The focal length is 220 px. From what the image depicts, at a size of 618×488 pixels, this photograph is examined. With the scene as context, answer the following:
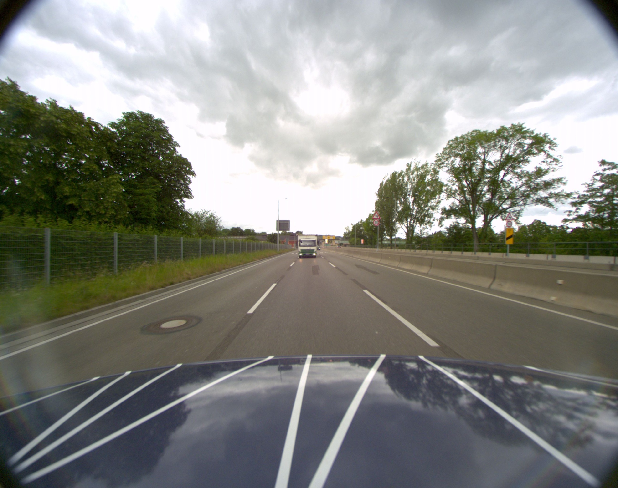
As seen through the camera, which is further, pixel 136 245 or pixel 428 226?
pixel 428 226

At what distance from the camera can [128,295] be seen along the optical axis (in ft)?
22.4

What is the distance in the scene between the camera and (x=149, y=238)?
13202 mm

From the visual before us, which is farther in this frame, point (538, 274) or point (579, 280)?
point (538, 274)

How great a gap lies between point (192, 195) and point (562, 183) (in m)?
42.5

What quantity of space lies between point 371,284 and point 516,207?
31.5 m

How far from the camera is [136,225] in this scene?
18.2 metres

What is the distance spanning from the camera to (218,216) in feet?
212

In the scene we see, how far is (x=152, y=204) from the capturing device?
1852 centimetres

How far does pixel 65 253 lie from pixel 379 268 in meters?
15.4

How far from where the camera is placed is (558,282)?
17.0ft

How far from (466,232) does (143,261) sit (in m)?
45.2

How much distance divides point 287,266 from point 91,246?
36.6 feet

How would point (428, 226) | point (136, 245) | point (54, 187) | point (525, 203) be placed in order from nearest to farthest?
1. point (136, 245)
2. point (54, 187)
3. point (525, 203)
4. point (428, 226)

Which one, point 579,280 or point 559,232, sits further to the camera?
point 559,232

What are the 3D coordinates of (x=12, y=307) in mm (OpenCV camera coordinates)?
(-7058, 1458, 5152)

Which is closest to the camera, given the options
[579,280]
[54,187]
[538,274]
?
[579,280]

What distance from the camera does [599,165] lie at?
19104 millimetres

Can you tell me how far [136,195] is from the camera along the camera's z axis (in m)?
18.6

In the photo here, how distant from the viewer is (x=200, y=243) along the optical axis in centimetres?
1710

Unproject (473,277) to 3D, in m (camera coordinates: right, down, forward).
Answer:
(5.86, 1.10, 7.77)

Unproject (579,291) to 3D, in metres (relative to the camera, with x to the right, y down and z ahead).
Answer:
(5.89, 0.98, 4.75)

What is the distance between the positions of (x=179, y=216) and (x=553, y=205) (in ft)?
139
